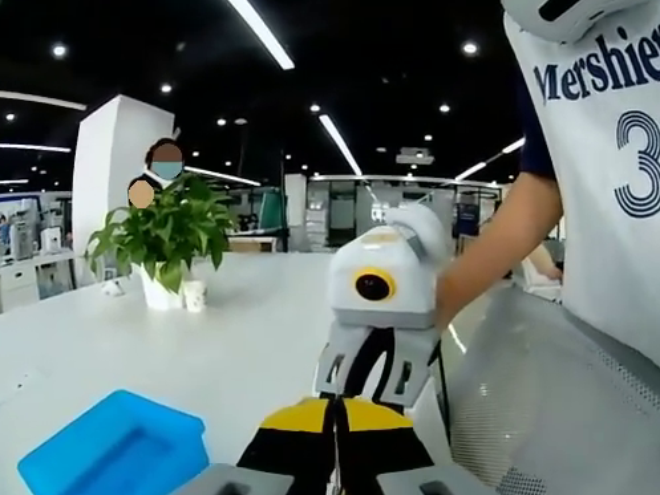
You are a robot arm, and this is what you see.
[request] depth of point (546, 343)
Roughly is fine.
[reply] The depth is 0.2 m.
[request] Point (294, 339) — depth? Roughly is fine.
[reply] The depth is 0.5 m.
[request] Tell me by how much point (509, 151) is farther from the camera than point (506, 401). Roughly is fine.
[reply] It's 4.2 m deeper.
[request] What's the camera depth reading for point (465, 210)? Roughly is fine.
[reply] About 5.4 m.
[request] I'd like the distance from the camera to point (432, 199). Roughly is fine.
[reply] 5.3 m from the camera.
